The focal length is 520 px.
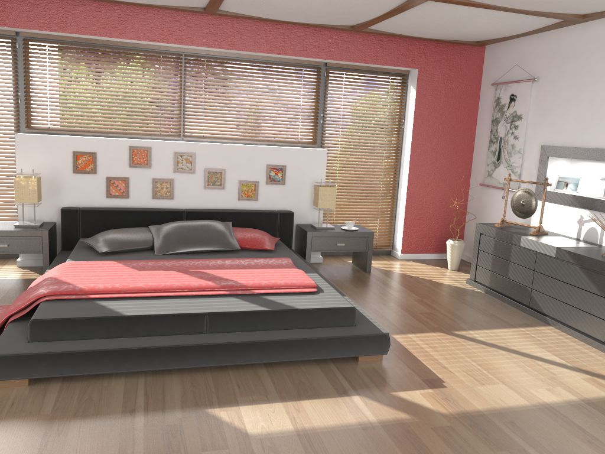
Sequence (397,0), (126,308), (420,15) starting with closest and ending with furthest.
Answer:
(126,308), (397,0), (420,15)

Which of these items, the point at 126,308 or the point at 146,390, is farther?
the point at 126,308

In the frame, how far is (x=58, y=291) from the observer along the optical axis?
3.10 m

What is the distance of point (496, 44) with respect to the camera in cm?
562

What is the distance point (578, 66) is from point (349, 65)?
2178 millimetres

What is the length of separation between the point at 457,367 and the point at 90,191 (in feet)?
11.7

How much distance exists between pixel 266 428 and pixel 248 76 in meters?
3.82

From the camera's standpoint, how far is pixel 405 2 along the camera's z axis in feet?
13.1

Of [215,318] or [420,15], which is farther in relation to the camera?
[420,15]

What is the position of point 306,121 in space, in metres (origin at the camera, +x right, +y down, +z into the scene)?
(0.05, -1.13, 5.59)

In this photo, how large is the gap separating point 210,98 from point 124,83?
0.83m

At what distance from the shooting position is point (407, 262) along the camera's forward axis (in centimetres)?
587

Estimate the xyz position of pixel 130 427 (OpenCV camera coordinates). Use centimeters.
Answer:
(-77, 91, 236)

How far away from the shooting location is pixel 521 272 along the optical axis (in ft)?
14.4

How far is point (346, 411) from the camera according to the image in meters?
2.62

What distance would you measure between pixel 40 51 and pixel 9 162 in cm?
107

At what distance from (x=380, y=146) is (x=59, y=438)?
4460mm

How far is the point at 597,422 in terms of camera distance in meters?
2.65

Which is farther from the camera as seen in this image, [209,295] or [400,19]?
[400,19]

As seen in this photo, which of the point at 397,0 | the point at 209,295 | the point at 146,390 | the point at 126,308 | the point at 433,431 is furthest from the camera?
the point at 397,0

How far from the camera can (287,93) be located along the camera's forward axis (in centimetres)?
547

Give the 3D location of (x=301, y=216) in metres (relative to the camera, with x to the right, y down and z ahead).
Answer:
(-0.01, -0.11, 5.47)

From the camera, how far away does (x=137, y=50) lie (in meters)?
5.01
